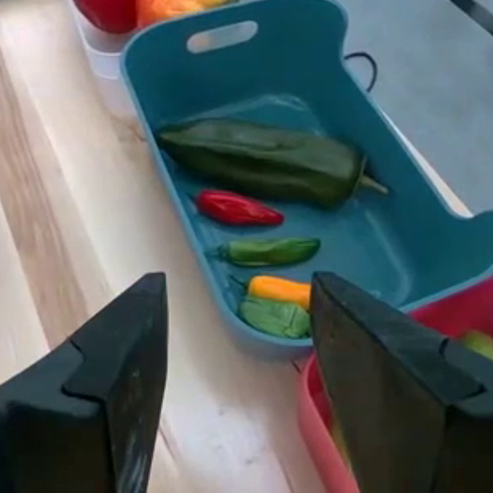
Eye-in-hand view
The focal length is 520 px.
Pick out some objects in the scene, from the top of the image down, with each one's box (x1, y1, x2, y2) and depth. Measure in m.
- green habanero pepper: [156, 118, 388, 207], 0.315 m
- red chili pepper: [196, 190, 284, 227], 0.321 m
- green chili pepper: [217, 238, 321, 266], 0.307 m
- orange pepper: [246, 276, 311, 311], 0.283 m
- green chili pepper: [239, 295, 311, 338], 0.269 m

